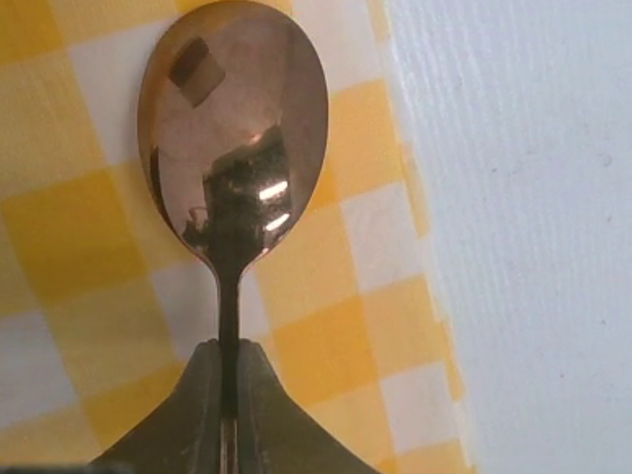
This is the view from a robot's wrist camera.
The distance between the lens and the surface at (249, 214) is 140 millimeters.
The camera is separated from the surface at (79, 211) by 136 millimeters.
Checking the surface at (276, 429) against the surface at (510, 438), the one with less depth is the surface at (276, 429).
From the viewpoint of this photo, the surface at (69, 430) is 143 millimeters away.
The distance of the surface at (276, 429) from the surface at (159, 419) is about 18 millimeters.
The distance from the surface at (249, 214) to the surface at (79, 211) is 37 millimeters.
